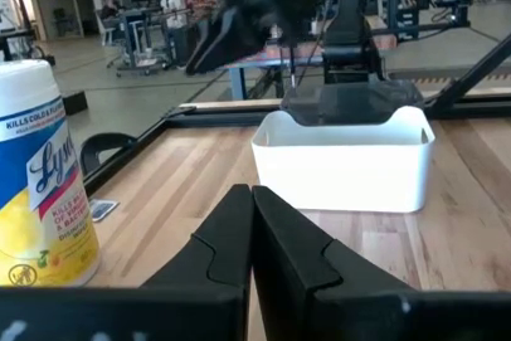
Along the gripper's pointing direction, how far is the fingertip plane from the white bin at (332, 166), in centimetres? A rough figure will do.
30

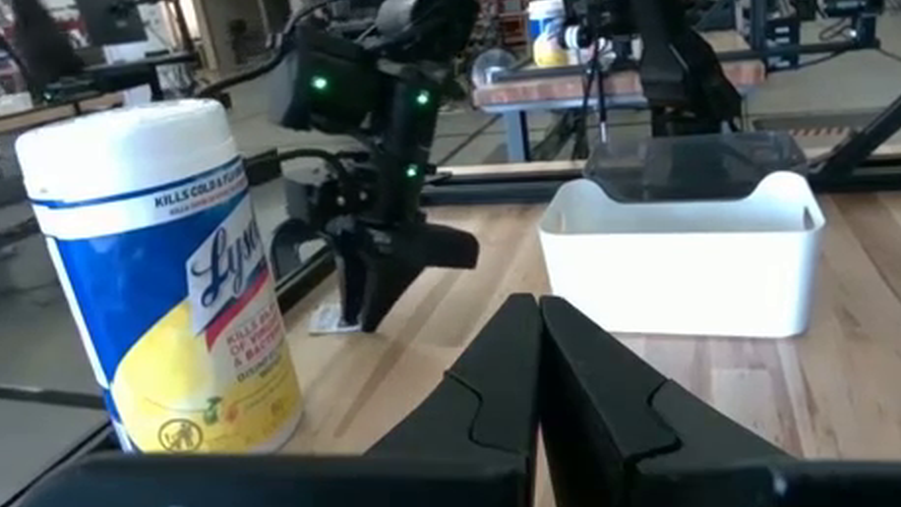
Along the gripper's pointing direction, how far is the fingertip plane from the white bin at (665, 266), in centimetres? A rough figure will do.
30

